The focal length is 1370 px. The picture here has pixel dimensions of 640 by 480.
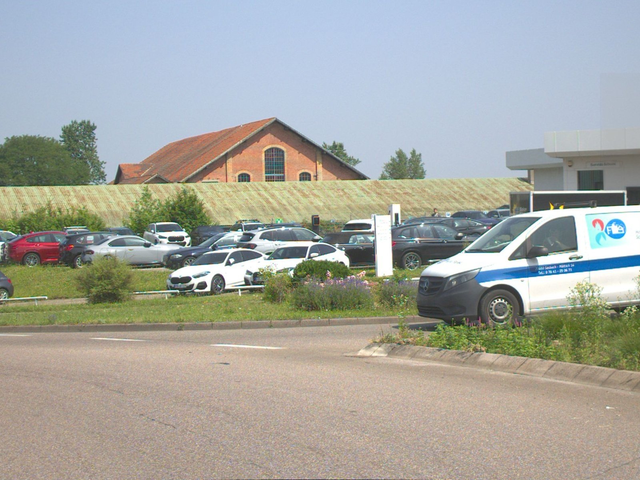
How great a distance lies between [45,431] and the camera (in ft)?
34.6

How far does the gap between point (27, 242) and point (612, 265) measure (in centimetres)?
4277

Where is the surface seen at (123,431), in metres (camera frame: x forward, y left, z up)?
(10.61, 1.53, -1.47)

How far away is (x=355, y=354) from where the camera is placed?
17562mm

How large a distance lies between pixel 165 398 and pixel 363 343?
6747mm

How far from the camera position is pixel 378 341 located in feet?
63.8

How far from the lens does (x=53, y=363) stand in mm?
16571

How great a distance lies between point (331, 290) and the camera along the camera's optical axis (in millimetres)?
25917

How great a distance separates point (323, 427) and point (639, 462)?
8.73ft

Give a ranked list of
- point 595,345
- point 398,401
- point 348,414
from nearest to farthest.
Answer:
1. point 348,414
2. point 398,401
3. point 595,345

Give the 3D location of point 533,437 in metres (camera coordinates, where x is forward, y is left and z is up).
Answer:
(10.17, -1.58, -1.46)

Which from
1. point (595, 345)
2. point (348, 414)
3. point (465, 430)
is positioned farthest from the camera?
point (595, 345)

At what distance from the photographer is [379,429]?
418 inches

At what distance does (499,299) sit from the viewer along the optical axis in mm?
21230

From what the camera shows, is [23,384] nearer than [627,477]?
No

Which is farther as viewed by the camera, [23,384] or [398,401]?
[23,384]

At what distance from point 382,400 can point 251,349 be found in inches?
240

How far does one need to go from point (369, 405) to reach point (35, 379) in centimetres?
432

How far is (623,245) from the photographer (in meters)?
21.9

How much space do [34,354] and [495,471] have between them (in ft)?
34.6

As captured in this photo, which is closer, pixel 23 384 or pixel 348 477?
pixel 348 477

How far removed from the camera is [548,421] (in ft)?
36.0

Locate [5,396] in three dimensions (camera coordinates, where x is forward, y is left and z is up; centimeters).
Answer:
(1296, 298, -147)
